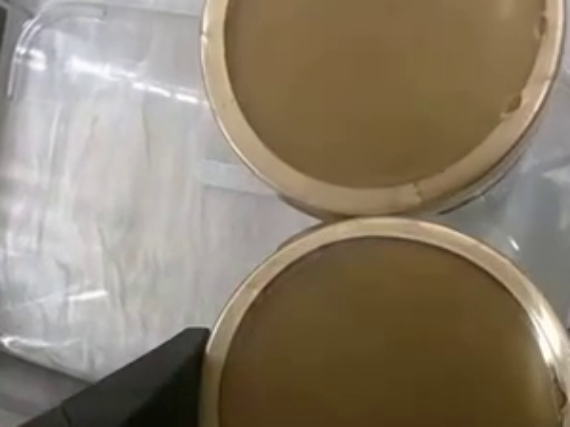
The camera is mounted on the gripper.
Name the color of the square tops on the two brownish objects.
The tops are round, and brownish-gold.
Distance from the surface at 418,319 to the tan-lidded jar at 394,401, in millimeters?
12
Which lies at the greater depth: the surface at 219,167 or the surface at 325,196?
surface at 219,167
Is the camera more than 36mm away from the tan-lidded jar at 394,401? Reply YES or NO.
YES
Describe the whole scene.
Two round objects with brownish-gold tops and shiny, paler rims sit close together on the right side of the view. To their left is a clear, shiny plastic-looking surface over a pale grey background. A dark gripper part pokes in from the bottom left, next to the lower round object.
